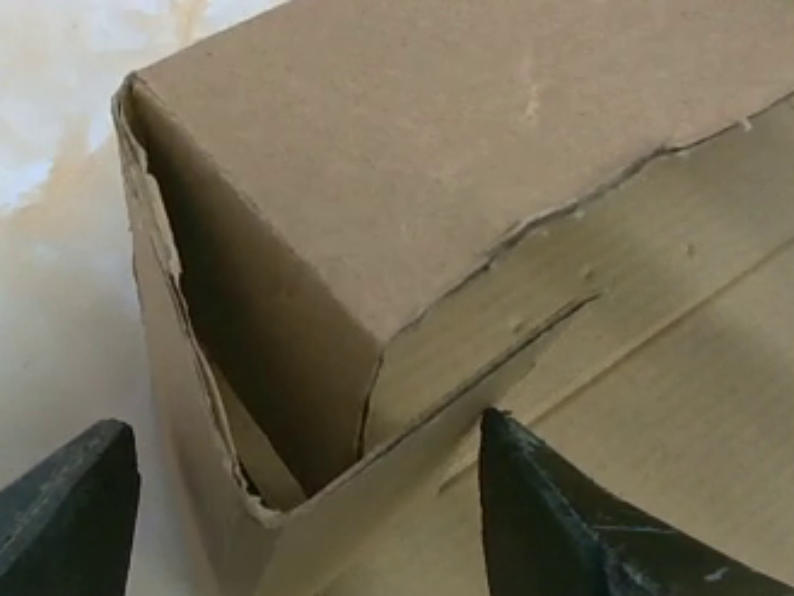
How far to the left or right of where the gripper is pointing is the cardboard located at (363,172)?
Answer: right by 0.6 cm
